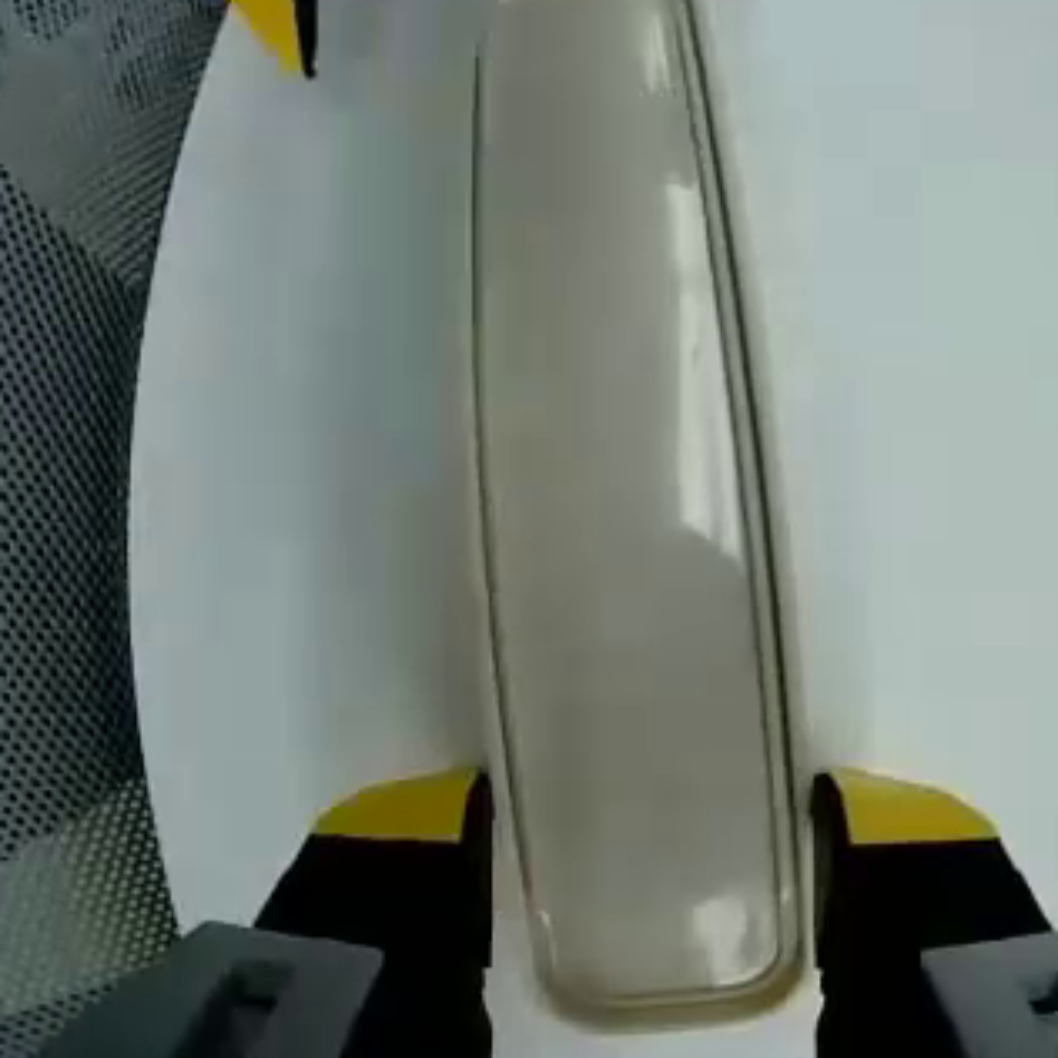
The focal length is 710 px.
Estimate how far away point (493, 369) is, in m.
0.133
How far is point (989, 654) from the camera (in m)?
0.124
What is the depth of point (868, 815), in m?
0.085
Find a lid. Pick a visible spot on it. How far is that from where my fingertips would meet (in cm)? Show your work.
Where the fingertips would meet: at (692, 756), depth: about 12.8 cm
Lid: at (624, 457), depth: about 13.0 cm
Forward = object depth - fingertip depth = 13.0 - 12.8 = 0.2 cm
Right of the fingertips: about -1.3 cm
Down from the fingertips: about -5.7 cm
Total distance = sqrt(forward^2 + right^2 + down^2) = sqrt(0.2^2 + (-1.3)^2 + (-5.7)^2) = 5.8 cm
